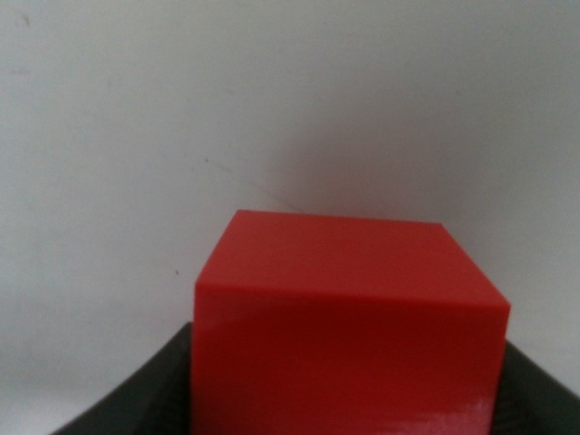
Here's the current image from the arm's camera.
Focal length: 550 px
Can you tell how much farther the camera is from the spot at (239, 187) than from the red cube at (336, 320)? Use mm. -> The depth of the spot at (239, 187) exceeds that of the red cube at (336, 320) by 58 mm.
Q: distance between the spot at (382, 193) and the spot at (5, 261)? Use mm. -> distance from the spot at (382, 193) to the spot at (5, 261) is roughly 108 mm
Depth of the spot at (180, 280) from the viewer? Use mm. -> From the lens, the spot at (180, 280) is about 156 mm away.
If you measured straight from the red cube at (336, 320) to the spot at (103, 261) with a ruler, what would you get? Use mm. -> The spot at (103, 261) lies at a distance from the red cube at (336, 320) of about 90 mm.
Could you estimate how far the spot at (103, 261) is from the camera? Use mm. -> The scene depth at the spot at (103, 261) is 156 mm.
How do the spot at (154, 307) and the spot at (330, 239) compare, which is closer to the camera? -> Between the spot at (330, 239) and the spot at (154, 307), the nearer to the camera turns out to be the spot at (330, 239).
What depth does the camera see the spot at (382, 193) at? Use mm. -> The spot at (382, 193) appears at a camera distance of 144 mm.
